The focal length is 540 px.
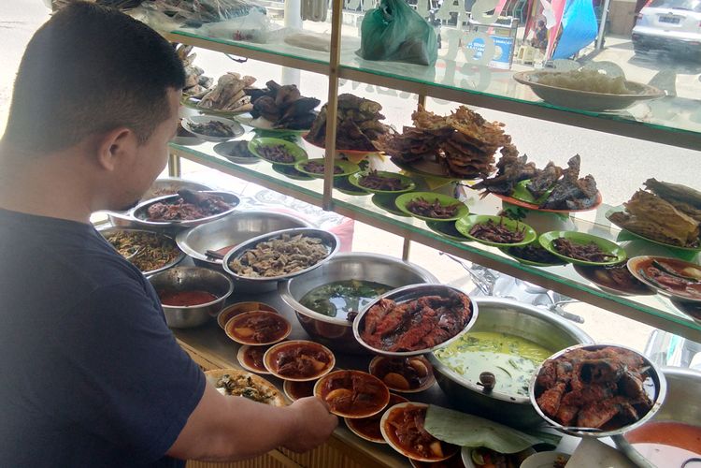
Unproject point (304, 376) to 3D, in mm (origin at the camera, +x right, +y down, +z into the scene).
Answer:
(-174, 536, 2041)

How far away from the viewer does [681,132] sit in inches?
54.2

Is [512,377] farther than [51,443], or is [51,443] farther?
[512,377]

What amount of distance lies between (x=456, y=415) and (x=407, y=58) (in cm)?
127

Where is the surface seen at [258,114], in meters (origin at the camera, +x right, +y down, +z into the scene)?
(-0.46, -0.60, 2.74)

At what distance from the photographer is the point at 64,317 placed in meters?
1.10

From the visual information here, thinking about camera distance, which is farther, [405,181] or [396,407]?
[405,181]

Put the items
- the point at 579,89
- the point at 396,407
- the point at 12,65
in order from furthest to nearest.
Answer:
the point at 12,65, the point at 396,407, the point at 579,89

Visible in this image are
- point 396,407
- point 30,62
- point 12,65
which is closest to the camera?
point 30,62

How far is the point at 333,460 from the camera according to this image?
193 cm

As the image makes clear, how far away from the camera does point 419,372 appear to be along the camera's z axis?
82.6 inches

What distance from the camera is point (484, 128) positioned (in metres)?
2.16

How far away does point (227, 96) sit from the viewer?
9.80 ft

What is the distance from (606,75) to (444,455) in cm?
123

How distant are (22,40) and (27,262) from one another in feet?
31.5

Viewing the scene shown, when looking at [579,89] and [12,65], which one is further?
[12,65]

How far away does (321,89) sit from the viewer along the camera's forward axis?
24.2ft

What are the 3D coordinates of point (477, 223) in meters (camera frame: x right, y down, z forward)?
(0.45, -0.04, 1.93)

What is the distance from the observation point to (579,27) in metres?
1.93

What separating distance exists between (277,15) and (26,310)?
8.69 ft

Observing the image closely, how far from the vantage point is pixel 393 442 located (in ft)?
5.75

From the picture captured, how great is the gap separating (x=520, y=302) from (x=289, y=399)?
3.26 ft

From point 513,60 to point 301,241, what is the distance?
1.22 meters
